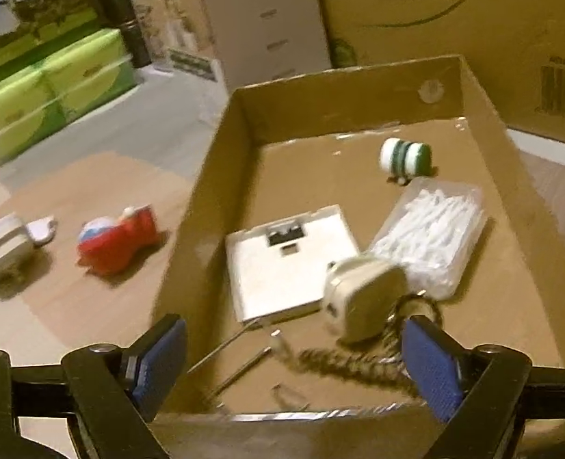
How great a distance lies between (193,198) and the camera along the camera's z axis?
33.3cm

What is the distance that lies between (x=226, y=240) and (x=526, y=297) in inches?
8.34

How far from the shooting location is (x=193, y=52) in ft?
1.63

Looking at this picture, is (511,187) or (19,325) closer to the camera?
(511,187)

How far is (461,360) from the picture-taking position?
97mm

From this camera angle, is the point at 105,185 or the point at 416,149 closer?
the point at 416,149

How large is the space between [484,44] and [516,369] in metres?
0.39

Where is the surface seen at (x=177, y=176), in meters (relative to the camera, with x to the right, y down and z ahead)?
(-0.103, -0.051, 0.496)

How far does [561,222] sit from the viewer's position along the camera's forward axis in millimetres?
323

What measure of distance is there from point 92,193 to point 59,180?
77mm

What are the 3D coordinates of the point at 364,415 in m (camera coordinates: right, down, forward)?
(0.032, 0.073, 0.191)

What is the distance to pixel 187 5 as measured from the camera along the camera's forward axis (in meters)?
0.45

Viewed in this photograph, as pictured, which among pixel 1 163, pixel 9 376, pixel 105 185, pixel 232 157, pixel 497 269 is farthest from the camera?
pixel 1 163

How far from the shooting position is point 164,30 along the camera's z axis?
20.78 inches

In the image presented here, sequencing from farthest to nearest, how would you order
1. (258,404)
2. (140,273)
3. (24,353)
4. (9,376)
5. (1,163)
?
1. (1,163)
2. (140,273)
3. (24,353)
4. (258,404)
5. (9,376)

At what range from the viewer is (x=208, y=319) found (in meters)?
0.32

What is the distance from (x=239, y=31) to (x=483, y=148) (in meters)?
0.25

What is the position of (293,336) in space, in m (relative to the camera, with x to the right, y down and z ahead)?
(0.007, 0.065, 0.309)

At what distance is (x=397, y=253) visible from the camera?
310mm

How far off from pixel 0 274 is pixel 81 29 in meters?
0.44

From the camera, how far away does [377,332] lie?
28.5cm

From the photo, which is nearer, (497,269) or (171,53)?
(497,269)

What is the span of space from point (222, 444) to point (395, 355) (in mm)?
110
